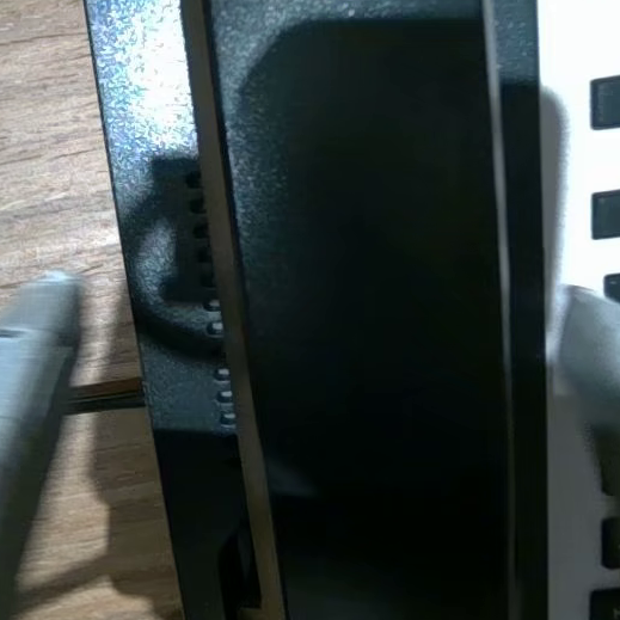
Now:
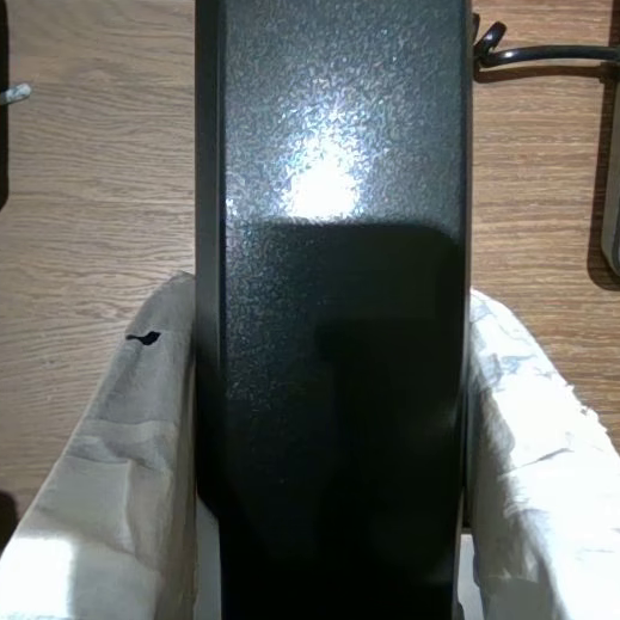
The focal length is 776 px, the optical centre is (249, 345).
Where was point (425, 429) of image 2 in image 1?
moved
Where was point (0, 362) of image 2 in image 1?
out of view
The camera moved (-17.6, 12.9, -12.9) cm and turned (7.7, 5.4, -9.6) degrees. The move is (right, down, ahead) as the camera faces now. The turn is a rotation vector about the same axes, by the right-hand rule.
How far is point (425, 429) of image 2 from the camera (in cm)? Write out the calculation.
Same point in image 1: it moved, so can't triangulate
Estimated depth ≈ 8.8 cm
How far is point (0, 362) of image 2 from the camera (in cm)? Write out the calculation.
Same point in image 1: out of view, so can't triangulate
Estimated depth ≈ 87.8 cm
